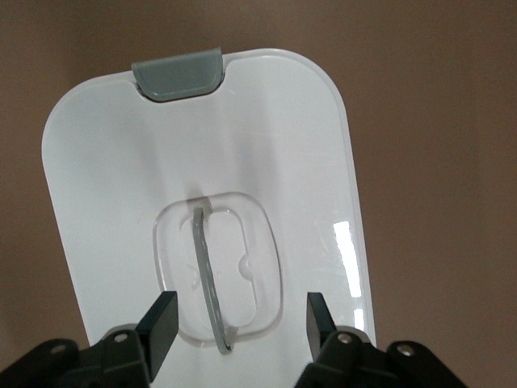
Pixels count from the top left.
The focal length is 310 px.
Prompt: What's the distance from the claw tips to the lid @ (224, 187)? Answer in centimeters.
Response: 10 cm

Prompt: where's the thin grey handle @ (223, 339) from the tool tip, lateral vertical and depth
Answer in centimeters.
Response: left by 2 cm; down by 5 cm; forward by 6 cm

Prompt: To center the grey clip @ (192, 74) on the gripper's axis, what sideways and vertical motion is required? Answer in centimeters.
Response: left by 4 cm; up by 14 cm

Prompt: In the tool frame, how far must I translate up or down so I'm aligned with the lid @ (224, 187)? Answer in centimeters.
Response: up by 6 cm

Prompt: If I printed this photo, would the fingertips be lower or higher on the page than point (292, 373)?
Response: higher

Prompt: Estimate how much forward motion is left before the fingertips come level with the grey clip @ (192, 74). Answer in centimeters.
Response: 7 cm

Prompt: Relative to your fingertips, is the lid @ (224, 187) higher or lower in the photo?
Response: higher

